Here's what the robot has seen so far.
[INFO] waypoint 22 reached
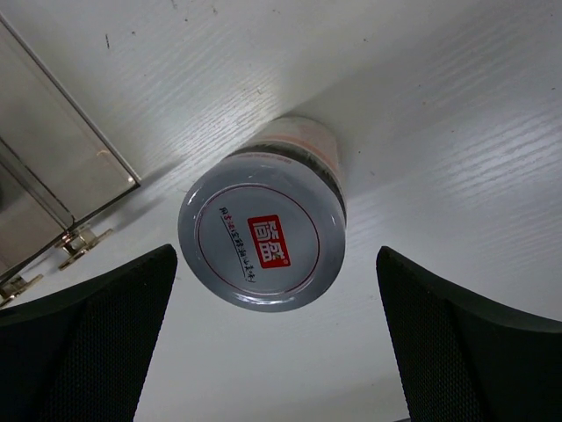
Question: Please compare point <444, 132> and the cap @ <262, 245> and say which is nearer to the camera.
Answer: The cap @ <262, 245>

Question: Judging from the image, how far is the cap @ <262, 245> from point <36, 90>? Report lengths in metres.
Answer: 0.198 m

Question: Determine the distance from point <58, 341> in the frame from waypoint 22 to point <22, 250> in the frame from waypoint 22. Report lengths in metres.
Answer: 0.256 m

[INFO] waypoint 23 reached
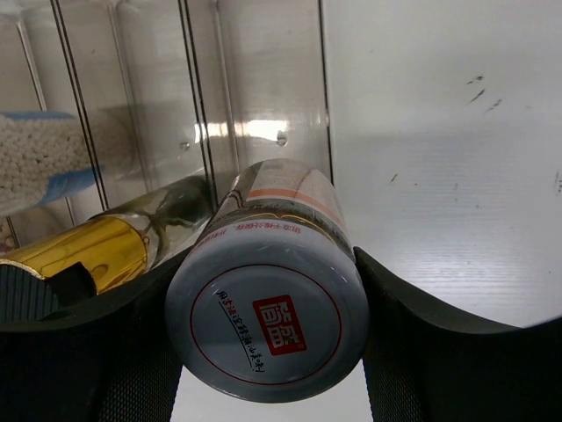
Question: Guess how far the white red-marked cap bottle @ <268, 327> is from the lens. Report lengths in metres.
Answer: 0.100 m

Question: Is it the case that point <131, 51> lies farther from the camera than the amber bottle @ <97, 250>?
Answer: Yes

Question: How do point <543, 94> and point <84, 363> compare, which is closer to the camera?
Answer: Point <84, 363>

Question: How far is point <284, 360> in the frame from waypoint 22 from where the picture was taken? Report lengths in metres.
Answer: 0.273 m

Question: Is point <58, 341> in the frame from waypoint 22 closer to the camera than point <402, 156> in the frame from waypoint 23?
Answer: Yes

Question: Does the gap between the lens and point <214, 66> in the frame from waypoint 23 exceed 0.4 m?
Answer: No

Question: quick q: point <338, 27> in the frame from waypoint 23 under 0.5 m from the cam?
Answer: Yes

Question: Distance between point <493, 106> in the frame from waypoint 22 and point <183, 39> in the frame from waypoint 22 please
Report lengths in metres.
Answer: 0.170 m

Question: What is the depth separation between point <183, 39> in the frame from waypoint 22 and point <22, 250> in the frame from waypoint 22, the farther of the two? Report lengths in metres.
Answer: 0.083 m

